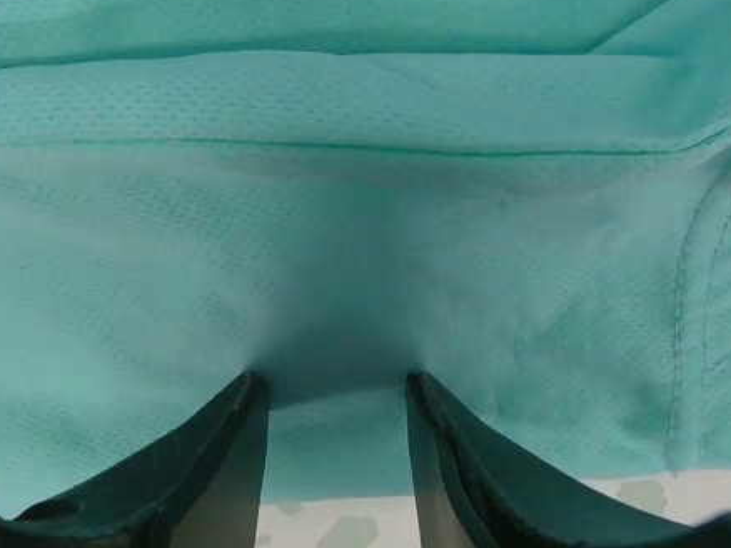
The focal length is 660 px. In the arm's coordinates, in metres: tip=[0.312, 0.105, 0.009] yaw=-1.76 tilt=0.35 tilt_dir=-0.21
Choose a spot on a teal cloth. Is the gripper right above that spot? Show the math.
Teal cloth: at (132, 152)
Where the gripper would land: (334, 385)
Gap right in the picture ≈ -0.036 m
Gap up in the picture ≈ 0.056 m
Picture right, in the arm's axes = (cos(yaw), sin(yaw)) = (cos(-1.76), sin(-1.76)) = (-0.188, -0.982)
Picture up, in the arm's axes = (-sin(yaw), cos(yaw)) = (0.982, -0.188)
Move = gap right × picture right + gap up × picture up = -0.036 × (-0.188, -0.982) + 0.056 × (0.982, -0.188) = (0.062, 0.025) m
New position = tip + move = (0.312, 0.105) + (0.062, 0.025) = (0.374, 0.130) m
Length of the move = √(0.062² + 0.025²) = 0.067 m
Lined up (within 0.02 m)? 0.067 ≥ 0.02, so no
